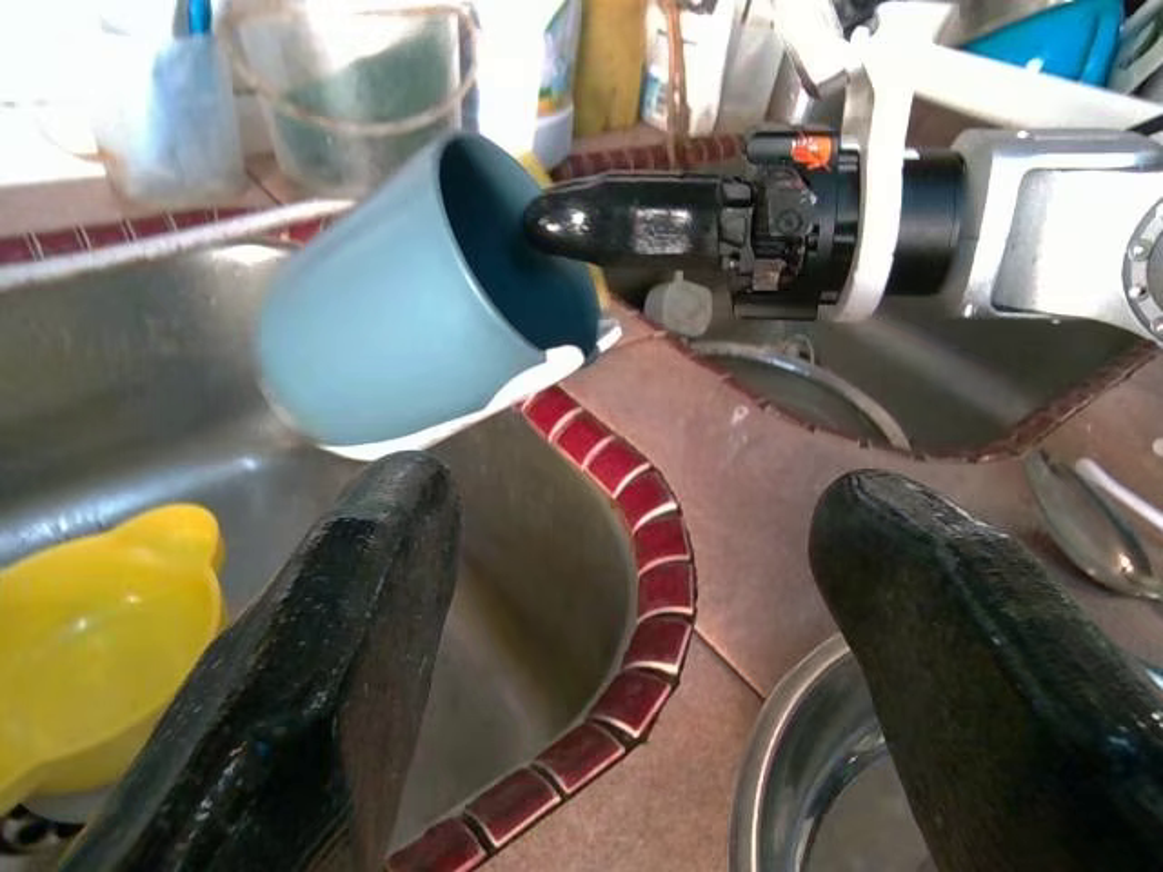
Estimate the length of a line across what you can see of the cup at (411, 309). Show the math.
Physical size: about 7.7 cm
Endpoints: (352, 210), (478, 420)
Apparent size = sqrt((478 - 352)^2 + (420 - 210)^2) = 245 px
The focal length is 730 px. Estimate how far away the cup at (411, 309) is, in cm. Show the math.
Depth = focal length * physical size / apparent size = 730 * 7.7 / 245 = 22.9 cm
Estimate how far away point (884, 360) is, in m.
0.649
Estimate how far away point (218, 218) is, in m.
0.373
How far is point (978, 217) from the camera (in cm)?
20.1
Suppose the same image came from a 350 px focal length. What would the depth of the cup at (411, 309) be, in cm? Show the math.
Depth = focal length * physical size / apparent size = 350 * 7.7 / 245 = 11.0 cm
